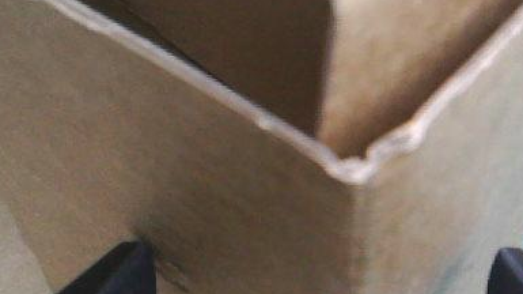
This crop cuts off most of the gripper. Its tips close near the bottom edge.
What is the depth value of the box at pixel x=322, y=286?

About 0.089 m from the camera.

